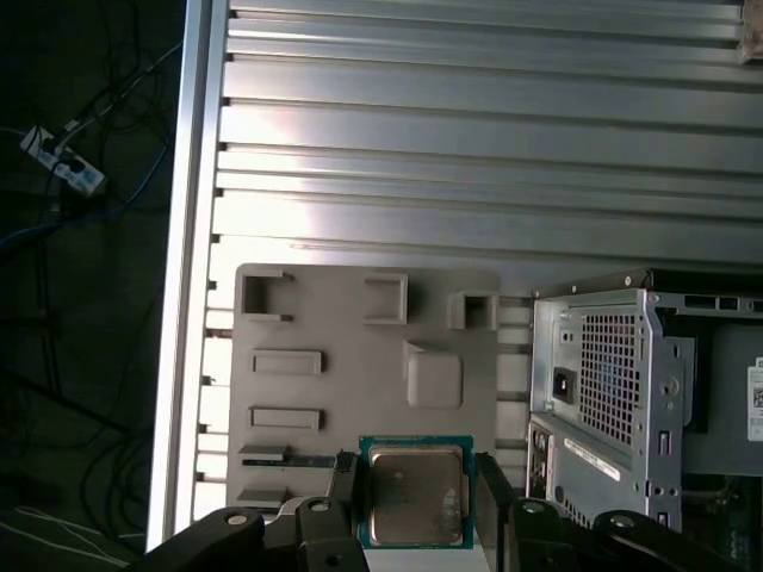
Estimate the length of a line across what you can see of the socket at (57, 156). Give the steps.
Real span: about 23.7 cm
Edges: (28, 134), (99, 190)
Apparent span = sqrt((99 - 28)^2 + (190 - 134)^2) = 90 px
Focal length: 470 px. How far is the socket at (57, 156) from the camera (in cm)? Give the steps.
Depth = focal length * real span / apparent span = 470 * 23.7 / 90 = 123.8 cm
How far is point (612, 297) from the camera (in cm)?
27.2
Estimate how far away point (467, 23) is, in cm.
41.3
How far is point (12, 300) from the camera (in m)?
1.21
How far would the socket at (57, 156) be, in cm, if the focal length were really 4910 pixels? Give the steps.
Depth = focal length * real span / apparent span = 4910 * 23.7 / 90 = 1293.0 cm
